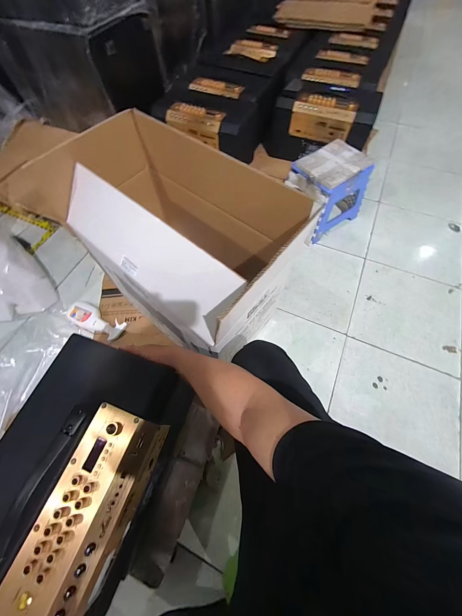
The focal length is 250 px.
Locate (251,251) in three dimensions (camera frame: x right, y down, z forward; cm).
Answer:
(6.0, -17.1, 73.0)

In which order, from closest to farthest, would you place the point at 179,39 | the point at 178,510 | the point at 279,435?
1. the point at 279,435
2. the point at 178,510
3. the point at 179,39

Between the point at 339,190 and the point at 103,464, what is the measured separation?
3.750ft

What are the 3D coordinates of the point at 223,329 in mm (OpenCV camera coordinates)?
(-17, 42, 492)

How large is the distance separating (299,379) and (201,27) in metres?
2.238

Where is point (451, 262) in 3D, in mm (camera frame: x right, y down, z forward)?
(987, -207, 1123)

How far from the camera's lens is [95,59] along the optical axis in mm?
962

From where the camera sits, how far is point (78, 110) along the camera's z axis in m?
1.291

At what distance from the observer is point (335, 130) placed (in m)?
1.196

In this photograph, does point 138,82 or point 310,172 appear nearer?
point 310,172

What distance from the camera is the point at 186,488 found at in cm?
62.8

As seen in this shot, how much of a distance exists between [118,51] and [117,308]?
1065 mm

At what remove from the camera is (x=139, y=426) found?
44.1 centimetres

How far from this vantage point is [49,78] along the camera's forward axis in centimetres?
114.7

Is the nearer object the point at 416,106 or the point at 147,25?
the point at 147,25

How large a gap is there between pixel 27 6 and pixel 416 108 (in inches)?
89.44

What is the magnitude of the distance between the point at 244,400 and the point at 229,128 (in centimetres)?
122.1

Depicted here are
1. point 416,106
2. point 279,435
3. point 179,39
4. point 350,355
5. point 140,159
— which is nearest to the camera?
point 279,435

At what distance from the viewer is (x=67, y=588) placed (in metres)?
0.356

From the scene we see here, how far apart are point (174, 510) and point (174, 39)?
2.167 metres

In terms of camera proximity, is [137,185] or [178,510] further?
[137,185]

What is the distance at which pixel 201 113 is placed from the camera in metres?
1.118

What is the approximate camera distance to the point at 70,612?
14.01 inches
